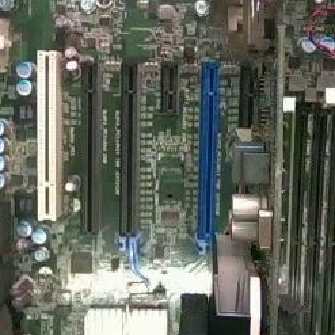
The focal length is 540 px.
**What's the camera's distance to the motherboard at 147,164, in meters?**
0.286m.

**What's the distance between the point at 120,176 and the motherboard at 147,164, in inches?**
0.6in.

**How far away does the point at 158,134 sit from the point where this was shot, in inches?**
11.2in.

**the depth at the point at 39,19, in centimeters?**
27.7cm.

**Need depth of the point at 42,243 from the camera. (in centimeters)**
29.1cm.

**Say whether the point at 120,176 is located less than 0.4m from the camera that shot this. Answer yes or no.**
Yes.

